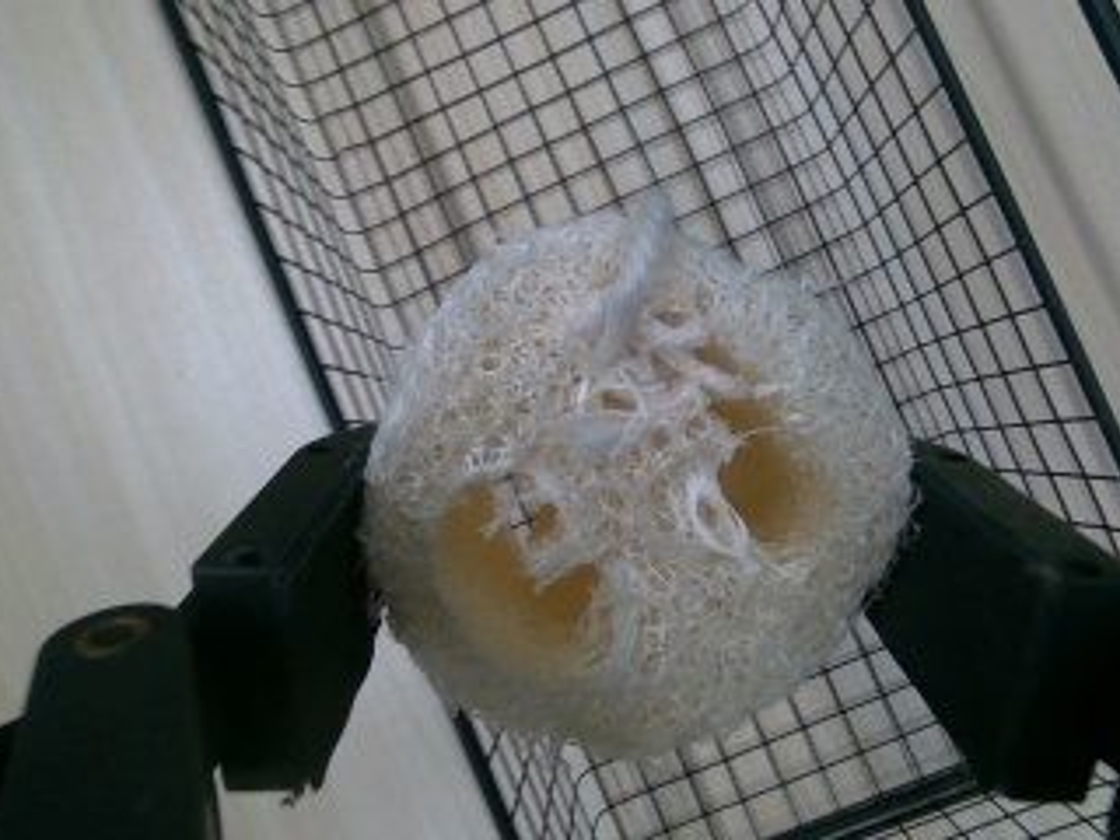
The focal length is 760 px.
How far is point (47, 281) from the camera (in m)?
0.25
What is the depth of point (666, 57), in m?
0.24
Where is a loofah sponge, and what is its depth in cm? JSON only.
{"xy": [638, 474], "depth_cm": 6.9}
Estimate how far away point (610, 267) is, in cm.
6.7
